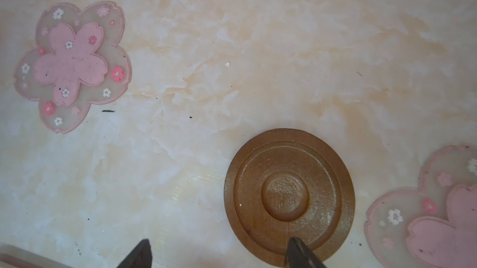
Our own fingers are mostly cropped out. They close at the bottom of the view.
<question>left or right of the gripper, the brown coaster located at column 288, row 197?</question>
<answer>right</answer>
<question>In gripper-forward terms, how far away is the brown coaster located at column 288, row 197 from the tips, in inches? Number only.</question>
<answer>2.9</answer>
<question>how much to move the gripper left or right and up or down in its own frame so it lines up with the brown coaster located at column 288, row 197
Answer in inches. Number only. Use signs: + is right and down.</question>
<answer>[2.4, 1.3]</answer>
